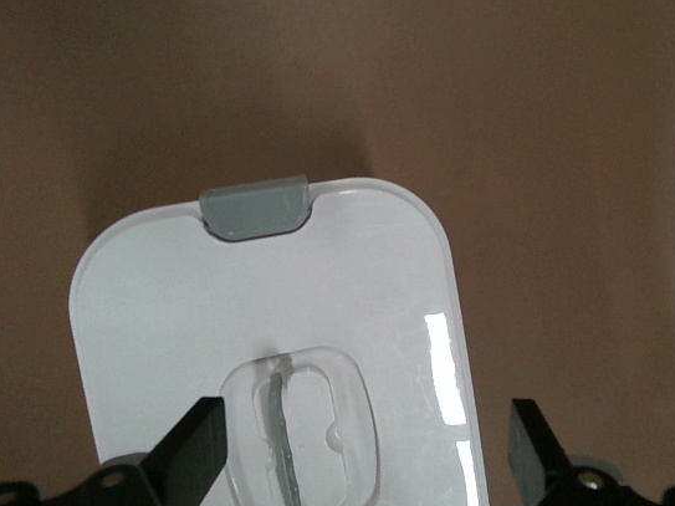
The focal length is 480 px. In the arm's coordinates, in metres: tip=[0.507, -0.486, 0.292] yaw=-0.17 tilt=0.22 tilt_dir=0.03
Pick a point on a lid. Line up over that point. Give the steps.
Lid: at (323, 330)
Where the gripper would land: (333, 330)
Gap right in the image ≈ -0.006 m
Gap up in the image ≈ 0.001 m
Image right, in the arm's axes = (cos(yaw), sin(yaw)) = (cos(-0.17), sin(-0.17)) = (0.986, -0.169)
Image up, in the arm's axes = (-sin(yaw), cos(yaw)) = (0.169, 0.986)
Move = gap right × image right + gap up × image up = -0.006 × (0.986, -0.169) + 0.001 × (0.169, 0.986) = (-0.006, 0.002) m
Target = tip + move = (0.507, -0.486) + (-0.006, 0.002) = (0.501, -0.484) m
Length of the move = √((-0.006)² + 0.002²) = 0.006 m
Lined up to begin with (within 0.02 m)? 0.006 < 0.02, so yes
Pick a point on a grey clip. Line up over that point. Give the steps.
Grey clip: at (249, 211)
Where the gripper would land: (333, 330)
Gap right in the image ≈ -0.049 m
Gap up in the image ≈ 0.077 m
Image right, in the arm's axes = (cos(yaw), sin(yaw)) = (cos(-0.17), sin(-0.17)) = (0.986, -0.169)
Image up, in the arm's axes = (-sin(yaw), cos(yaw)) = (0.169, 0.986)
Move = gap right × image right + gap up × image up = -0.049 × (0.986, -0.169) + 0.077 × (0.169, 0.986) = (-0.035, 0.084) m
Target = tip + move = (0.507, -0.486) + (-0.035, 0.084) = (0.472, -0.402) m
Length of the move = √((-0.035)² + 0.084²) = 0.091 m
Lined up to begin with (within 0.02 m)? 0.091 ≥ 0.02, so no
